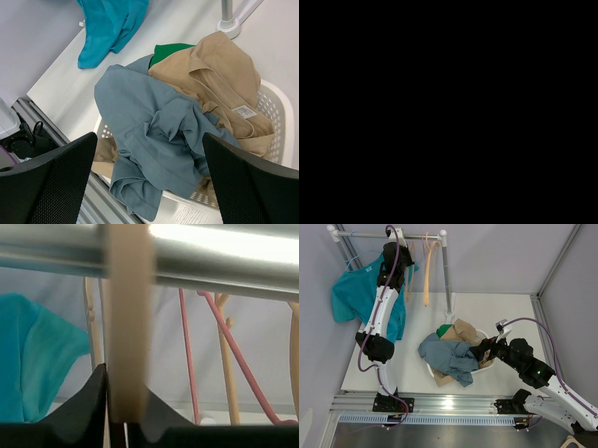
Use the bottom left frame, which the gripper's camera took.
(1) Relative to the hand, does the rail located at <257, 255> fall on the left or right?
Solution: Right
(2) I want to know how far the rail located at <257, 255> is from the camera.
Solution: 0.094 meters
